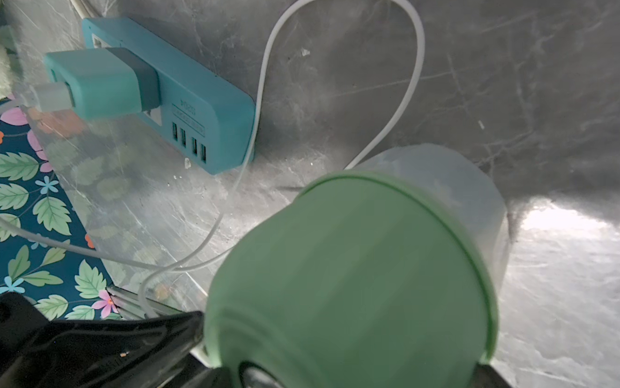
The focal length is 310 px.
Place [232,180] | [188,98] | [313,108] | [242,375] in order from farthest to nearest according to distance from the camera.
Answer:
[232,180], [188,98], [313,108], [242,375]

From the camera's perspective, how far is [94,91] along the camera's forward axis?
0.658ft

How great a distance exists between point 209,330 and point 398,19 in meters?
0.134

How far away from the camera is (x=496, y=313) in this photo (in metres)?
0.090

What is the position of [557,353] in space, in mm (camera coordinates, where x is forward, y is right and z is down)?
(136, 120, 72)

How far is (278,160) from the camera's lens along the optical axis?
0.712 ft

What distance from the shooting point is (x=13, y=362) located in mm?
136

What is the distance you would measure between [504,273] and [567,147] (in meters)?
0.057

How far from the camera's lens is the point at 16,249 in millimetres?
644

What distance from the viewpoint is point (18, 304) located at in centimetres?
15.7

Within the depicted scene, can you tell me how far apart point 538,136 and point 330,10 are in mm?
107

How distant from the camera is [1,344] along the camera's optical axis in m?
0.142

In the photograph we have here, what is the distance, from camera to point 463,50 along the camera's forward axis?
12.2 cm

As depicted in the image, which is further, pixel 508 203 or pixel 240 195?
pixel 240 195

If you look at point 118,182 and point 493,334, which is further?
point 118,182

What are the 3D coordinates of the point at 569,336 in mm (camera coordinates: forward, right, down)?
(130, 120, 62)

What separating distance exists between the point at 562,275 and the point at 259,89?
0.188 metres

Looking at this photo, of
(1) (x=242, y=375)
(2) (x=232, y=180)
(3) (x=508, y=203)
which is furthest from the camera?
(2) (x=232, y=180)

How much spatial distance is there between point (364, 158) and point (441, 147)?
0.143 ft

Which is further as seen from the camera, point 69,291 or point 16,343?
point 69,291

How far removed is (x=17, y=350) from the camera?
144 millimetres

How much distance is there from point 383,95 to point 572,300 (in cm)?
12.1

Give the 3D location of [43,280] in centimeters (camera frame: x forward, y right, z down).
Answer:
(66.9, -51.7, 15.9)
